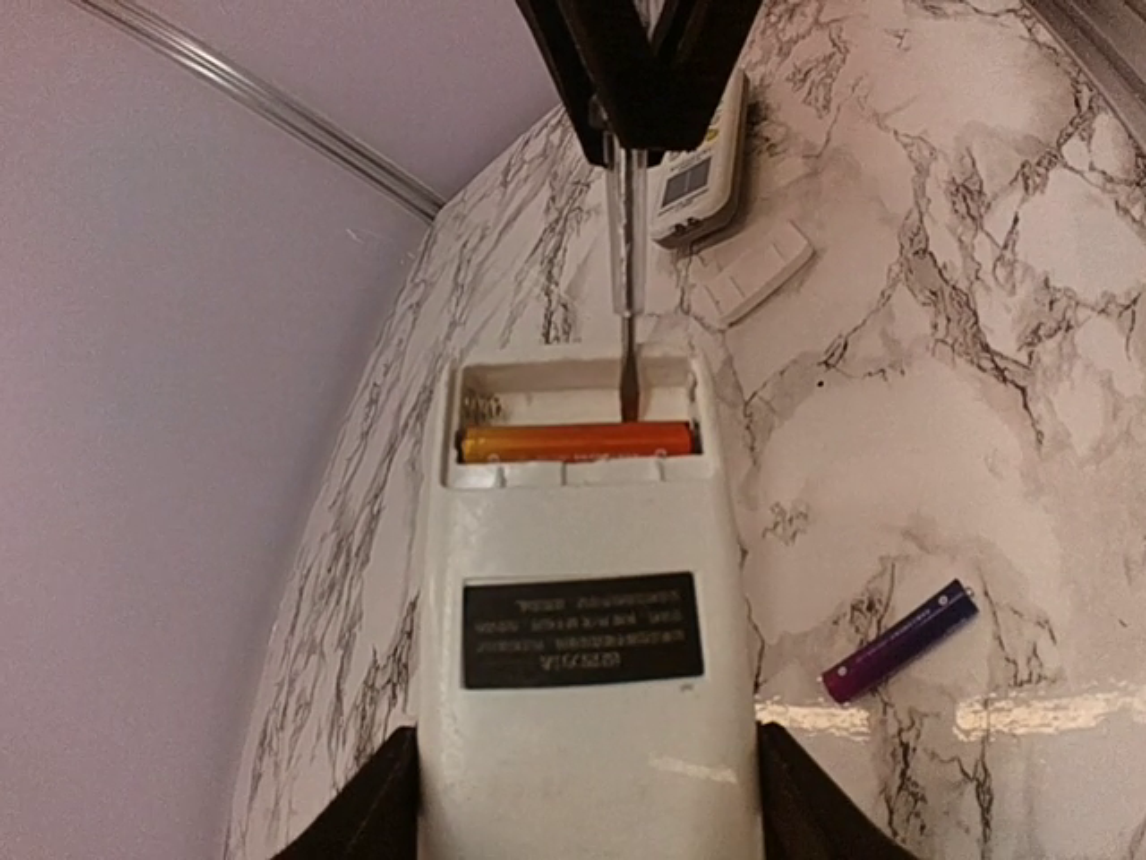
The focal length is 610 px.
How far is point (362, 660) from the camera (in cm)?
36.2
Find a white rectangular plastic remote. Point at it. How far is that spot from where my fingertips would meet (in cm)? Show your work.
Where the fingertips would meet: pixel (590, 757), depth: about 9.3 cm
White rectangular plastic remote: pixel (586, 717), depth: about 8.3 cm
Forward = object depth - fingertip depth = 8.3 - 9.3 = -1.0 cm
Right of the fingertips: about -0.1 cm
Down from the fingertips: about -1.3 cm
Straight-line distance = sqrt(forward^2 + right^2 + down^2) = sqrt((-1.0)^2 + (-0.1)^2 + (-1.3)^2) = 1.6 cm
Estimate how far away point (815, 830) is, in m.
0.060
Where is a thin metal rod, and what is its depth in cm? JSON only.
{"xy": [169, 34], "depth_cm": 57.4}
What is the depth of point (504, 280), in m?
0.460
